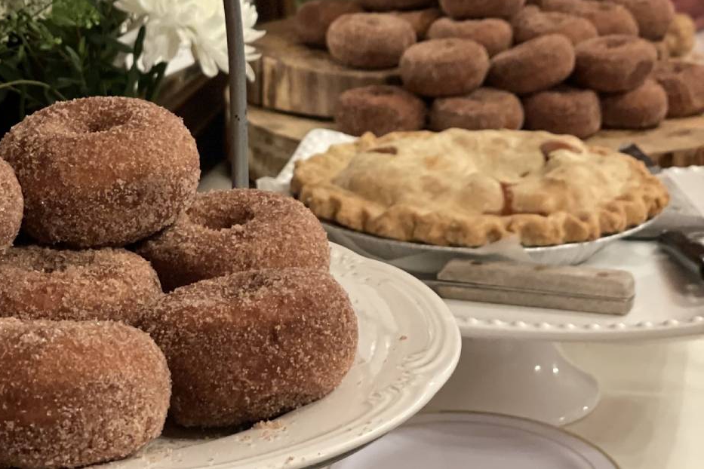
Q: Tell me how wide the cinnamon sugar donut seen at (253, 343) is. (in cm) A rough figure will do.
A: 7 centimeters
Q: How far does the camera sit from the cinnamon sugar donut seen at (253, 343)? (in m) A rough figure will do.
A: 0.58 meters
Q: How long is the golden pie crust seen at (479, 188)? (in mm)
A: 227 millimeters
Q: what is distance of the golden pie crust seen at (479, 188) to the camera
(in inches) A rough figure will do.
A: 36 inches
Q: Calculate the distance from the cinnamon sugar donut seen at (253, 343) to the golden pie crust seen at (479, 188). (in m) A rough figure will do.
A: 0.37 meters
